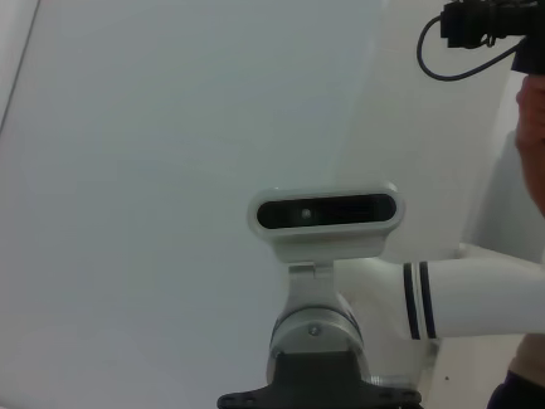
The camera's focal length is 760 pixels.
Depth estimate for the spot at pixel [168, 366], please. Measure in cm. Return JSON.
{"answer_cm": 86.5}
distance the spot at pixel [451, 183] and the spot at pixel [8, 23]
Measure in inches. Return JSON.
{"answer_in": 38.4}
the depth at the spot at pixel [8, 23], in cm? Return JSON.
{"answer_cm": 85.0}
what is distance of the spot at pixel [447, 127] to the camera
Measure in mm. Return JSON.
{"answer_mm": 1540}
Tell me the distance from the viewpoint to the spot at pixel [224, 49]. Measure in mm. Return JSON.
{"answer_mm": 867}
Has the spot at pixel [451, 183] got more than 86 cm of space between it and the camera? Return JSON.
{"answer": true}
